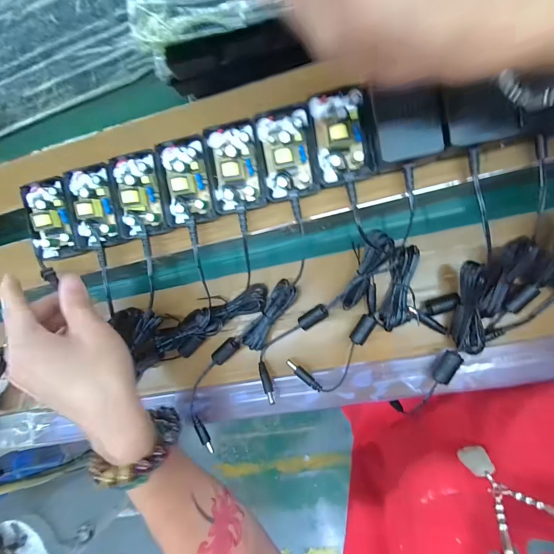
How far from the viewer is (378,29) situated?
12.5 centimetres

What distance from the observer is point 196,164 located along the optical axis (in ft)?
0.816

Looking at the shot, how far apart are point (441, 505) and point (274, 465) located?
93.8 cm

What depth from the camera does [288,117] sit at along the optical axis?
0.237 m

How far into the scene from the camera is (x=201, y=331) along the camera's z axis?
0.285 meters

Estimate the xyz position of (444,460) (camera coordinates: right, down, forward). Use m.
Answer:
(0.144, 0.158, 0.263)

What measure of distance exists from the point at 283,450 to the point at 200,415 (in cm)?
86.1

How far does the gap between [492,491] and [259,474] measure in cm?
99.1

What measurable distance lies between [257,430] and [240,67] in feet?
3.397

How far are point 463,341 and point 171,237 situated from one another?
26.8 cm

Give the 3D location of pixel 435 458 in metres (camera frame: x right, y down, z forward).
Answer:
(0.139, 0.159, 0.268)

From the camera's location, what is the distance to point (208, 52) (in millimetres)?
249

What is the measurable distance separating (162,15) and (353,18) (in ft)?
0.668

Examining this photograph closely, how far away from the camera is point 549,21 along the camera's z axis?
0.423ft

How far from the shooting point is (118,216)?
0.266 meters

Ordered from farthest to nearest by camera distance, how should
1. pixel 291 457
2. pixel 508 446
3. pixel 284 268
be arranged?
1. pixel 291 457
2. pixel 284 268
3. pixel 508 446

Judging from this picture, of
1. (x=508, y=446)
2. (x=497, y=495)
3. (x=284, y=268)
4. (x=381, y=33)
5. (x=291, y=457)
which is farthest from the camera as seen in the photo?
(x=291, y=457)

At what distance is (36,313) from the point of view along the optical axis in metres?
0.251

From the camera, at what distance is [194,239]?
25.6 centimetres

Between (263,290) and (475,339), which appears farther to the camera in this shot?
(263,290)

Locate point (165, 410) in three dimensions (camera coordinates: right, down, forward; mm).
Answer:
(-100, 118, 276)

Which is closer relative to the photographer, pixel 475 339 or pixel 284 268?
pixel 475 339

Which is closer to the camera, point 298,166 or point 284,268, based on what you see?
point 298,166
